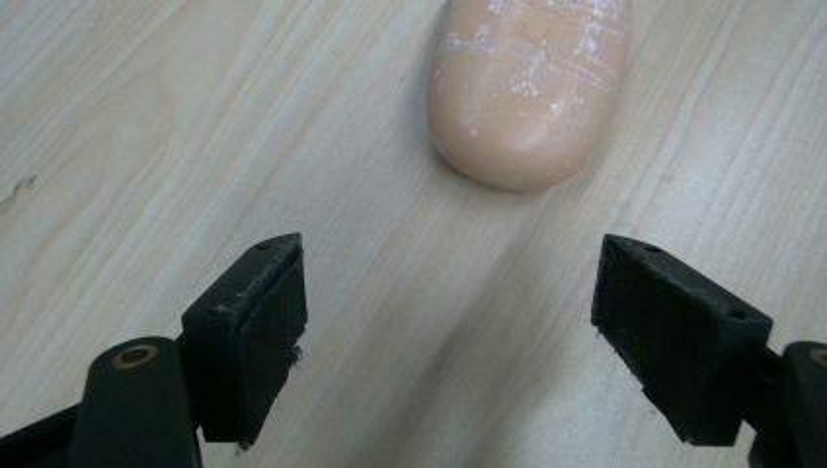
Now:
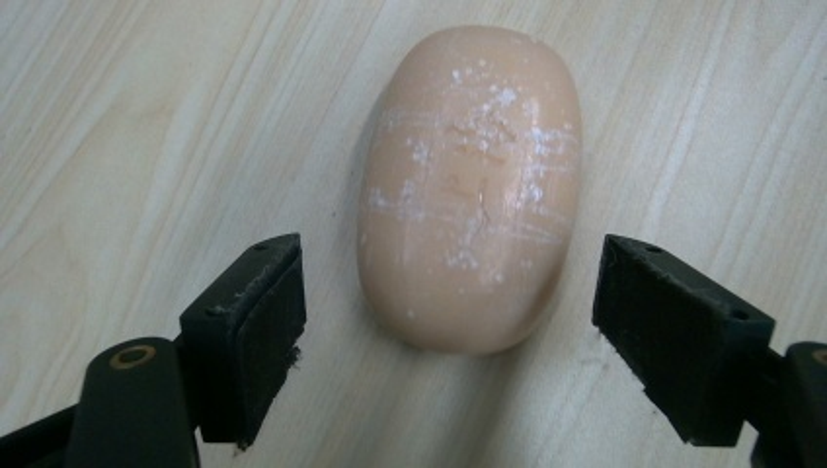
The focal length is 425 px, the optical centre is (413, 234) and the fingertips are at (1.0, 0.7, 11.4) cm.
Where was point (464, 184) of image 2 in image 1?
[531, 30]
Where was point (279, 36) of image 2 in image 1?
out of view
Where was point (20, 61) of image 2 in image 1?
out of view
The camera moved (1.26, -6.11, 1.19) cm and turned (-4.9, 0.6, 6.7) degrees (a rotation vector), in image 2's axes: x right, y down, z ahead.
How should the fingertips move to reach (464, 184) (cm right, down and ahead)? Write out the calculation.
Same point in image 1: (531, 30)
Lens distortion: small
With the camera's turn undone = (531, 30) rotated by (4.9, -0.6, -6.7) degrees = (504, -29)
Disparity in y = -29 - 184 = -213 px
Pixels from centre = -29 - 234 = -263 px
Depth = (focal length * move down - pixels from centre * move ahead) / disparity = (425 * (-6.11) - (-263) * 1.19) / (-213) = (-2596.75 - (-312.97)) / (-213) = -2283.78 / (-213) = 10.7 cm
Right of the camera = (x - centre x) * depth / focal length = (464 - 413) * 10.7 / 425 = 1.3 cm
Down from the camera = (y - centre y) * depth / focal length = (184 - 234) * 10.7 / 425 = -1.3 cm
From the fingertips = (right, down, depth) - fingertips = (1.3, -1.3, 10.7) - (1.0, 0.7, 11.4) = (0.3, -2.0, -0.7) cm
Would closing now pinch that exact spot? no
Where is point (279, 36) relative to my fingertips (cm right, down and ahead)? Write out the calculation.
Same point in image 1: out of view, so can't triangulate
Depth ≈ 14.3 cm
Right of the camera = (x - centre x) * depth / focal length = (279 - 413) * 14.3 / 425 = -4.5 cm
Down from the camera = (y - centre y) * depth / focal length = (36 - 234) * 14.3 / 425 = -6.7 cm
From the fingertips = (right, down, depth) - fingertips = (-4.5, -6.7, 14.3) - (1.0, 0.7, 11.4) = (-5.5, -7.4, 2.9) cm
Would closing now pinch that exact spot? no
